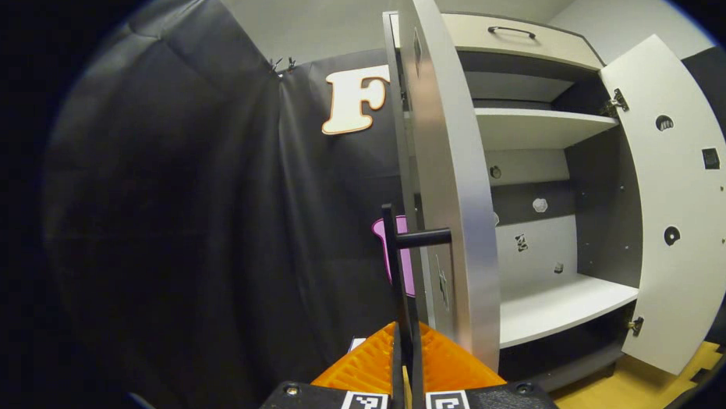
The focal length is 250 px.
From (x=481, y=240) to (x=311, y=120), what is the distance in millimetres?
860

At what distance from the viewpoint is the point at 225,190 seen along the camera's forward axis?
537mm

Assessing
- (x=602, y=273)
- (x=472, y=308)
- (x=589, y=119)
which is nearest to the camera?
(x=472, y=308)

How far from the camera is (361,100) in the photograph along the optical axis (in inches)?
32.49

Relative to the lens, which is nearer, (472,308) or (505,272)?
(472,308)

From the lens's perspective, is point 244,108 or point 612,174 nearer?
point 612,174

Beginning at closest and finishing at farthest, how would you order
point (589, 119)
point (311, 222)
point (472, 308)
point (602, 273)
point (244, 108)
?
point (472, 308), point (589, 119), point (602, 273), point (244, 108), point (311, 222)

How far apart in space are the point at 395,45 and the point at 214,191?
19.68 inches

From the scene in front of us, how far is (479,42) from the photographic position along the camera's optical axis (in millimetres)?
351

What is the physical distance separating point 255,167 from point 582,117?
2.729 ft

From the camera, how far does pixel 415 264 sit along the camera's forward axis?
0.32m

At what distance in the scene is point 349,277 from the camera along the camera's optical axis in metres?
0.76

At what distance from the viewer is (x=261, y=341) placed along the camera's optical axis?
1.704 feet

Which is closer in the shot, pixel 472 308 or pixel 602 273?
pixel 472 308

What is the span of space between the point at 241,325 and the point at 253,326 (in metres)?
0.05

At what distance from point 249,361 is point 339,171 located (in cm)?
68.4

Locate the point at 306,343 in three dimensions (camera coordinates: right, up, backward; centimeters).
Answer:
(-20.8, -51.0, -69.0)

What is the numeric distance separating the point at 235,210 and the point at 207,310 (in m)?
0.28

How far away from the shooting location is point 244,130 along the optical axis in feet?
2.08

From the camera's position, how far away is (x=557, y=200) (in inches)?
21.96

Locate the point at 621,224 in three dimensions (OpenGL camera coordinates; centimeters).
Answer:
(58.8, -4.5, -33.7)

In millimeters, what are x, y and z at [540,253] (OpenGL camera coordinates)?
(493, -155, -557)

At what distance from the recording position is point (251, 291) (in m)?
0.56
